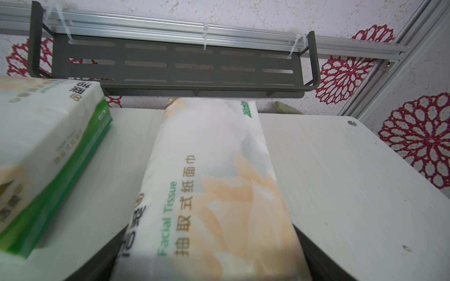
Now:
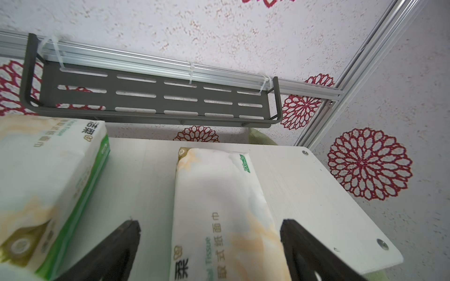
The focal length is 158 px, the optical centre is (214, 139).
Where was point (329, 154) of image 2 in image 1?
[381, 132]
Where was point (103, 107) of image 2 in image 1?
[112, 80]
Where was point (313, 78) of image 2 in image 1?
[364, 32]
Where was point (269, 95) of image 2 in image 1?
[302, 58]
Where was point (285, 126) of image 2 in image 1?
[322, 99]
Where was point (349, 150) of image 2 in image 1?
[411, 125]
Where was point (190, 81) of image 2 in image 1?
[205, 46]
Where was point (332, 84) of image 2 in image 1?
[392, 39]
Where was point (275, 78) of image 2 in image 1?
[311, 33]
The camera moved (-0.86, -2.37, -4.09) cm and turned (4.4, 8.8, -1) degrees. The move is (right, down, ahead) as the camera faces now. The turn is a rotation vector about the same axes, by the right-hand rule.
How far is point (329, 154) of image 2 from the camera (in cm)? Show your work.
In image 1: (381, 132)
Lens distortion: small
With the camera's turn undone = (381, 132) rotated by (-4.4, -8.8, 1) degrees = (337, 147)
Parallax in x = 337 - 329 = 8 px, too small to triangulate
Estimated depth ~ 60.8 cm
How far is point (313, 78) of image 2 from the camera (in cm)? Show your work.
In image 1: (364, 32)
Lens distortion: small, but non-square pixels can throw off triangulation
Estimated depth ~ 43.9 cm
